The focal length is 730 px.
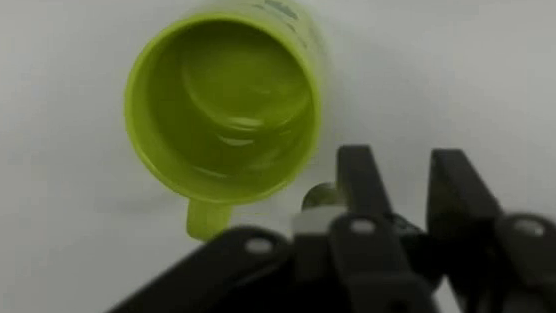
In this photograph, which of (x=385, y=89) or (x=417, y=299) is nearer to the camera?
(x=417, y=299)

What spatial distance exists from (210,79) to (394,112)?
4.00 inches

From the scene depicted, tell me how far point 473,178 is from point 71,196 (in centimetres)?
32.8

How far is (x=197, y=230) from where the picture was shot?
39.9 centimetres

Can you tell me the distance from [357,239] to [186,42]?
10.98 inches

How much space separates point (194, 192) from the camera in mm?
319

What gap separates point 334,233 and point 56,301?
1.232ft

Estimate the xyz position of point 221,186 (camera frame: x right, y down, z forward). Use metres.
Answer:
(-0.025, 0.013, 0.329)

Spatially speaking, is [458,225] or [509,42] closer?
[458,225]

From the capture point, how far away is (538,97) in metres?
0.39

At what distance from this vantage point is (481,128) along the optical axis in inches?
15.70

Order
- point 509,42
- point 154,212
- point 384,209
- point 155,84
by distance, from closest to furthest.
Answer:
point 384,209
point 155,84
point 509,42
point 154,212

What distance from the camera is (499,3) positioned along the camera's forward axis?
1.224 ft

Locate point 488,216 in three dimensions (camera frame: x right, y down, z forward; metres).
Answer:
(0.039, 0.011, 0.138)

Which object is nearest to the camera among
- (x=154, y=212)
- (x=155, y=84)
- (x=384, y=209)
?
(x=384, y=209)

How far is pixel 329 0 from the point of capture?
38.0cm

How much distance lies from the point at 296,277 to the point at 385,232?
1.8 cm

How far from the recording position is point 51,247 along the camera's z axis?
450 mm

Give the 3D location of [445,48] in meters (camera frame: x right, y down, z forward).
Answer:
(0.088, -0.057, 0.384)

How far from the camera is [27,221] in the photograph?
1.460 ft

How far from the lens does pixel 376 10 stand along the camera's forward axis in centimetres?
38.0

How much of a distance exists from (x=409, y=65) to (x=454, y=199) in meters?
0.24
